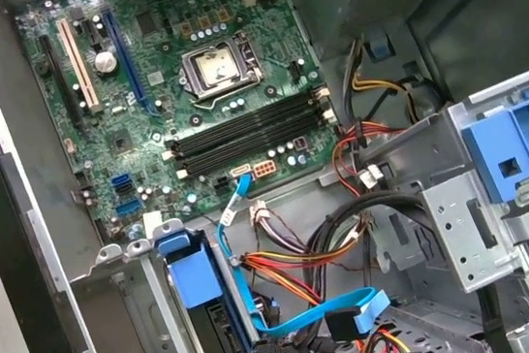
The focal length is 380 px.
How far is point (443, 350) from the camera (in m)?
0.245
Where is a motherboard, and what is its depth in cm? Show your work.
Location: (182, 85)
Opposite edges: (56, 129), (307, 42)
Size in pixels = √((307 - 56)² + (129 - 42)²) = 266 px
Real size ≈ 24.7 cm
Depth = focal length · real size / size in pixels = 380 · 24.7 / 266 = 35.3 cm
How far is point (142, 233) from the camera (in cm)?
34.5
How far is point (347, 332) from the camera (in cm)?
16.8
